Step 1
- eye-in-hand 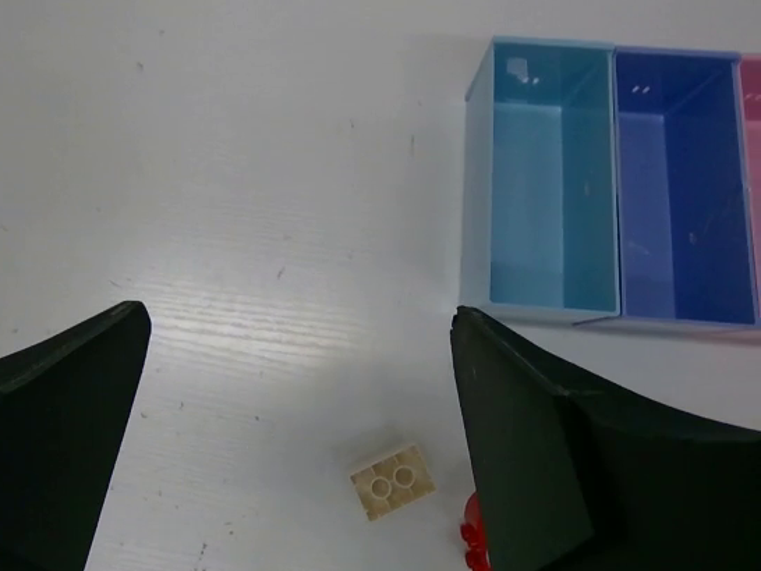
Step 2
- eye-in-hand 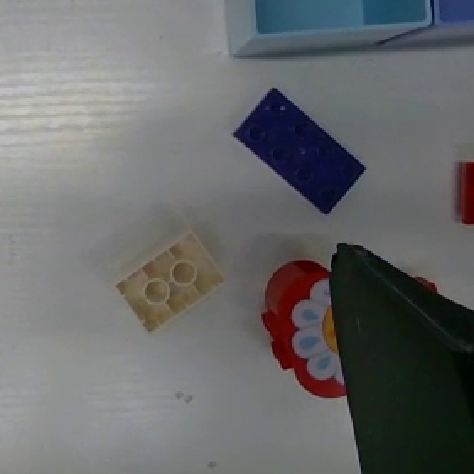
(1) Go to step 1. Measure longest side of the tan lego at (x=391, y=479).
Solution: Judging from the image, the tan lego at (x=391, y=479) is about 4.5 cm long.
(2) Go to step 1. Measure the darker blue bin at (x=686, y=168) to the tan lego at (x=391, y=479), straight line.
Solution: The tan lego at (x=391, y=479) lies at a distance from the darker blue bin at (x=686, y=168) of about 28.5 cm.
